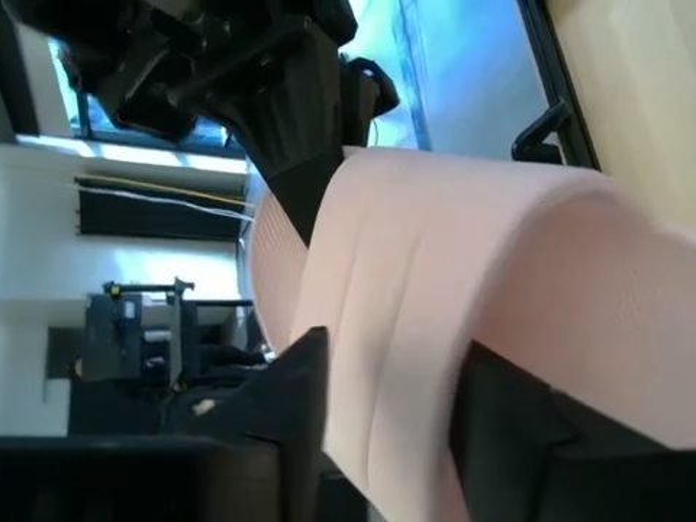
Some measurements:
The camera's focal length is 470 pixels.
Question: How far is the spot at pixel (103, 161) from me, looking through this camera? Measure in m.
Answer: The distance from the camera to the spot at pixel (103, 161) is 4.228 metres.

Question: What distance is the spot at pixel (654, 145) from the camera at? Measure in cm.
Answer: The camera sees the spot at pixel (654, 145) at a depth of 40.1 centimetres.

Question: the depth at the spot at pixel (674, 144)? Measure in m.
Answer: From the lens, the spot at pixel (674, 144) is about 0.387 metres away.

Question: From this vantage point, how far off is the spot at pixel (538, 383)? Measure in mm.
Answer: The depth of the spot at pixel (538, 383) is 75 millimetres.

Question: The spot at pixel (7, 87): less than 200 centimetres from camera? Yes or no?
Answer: no

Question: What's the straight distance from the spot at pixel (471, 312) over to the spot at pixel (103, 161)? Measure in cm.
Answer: The segment joining the spot at pixel (471, 312) and the spot at pixel (103, 161) has a length of 479.8 centimetres.

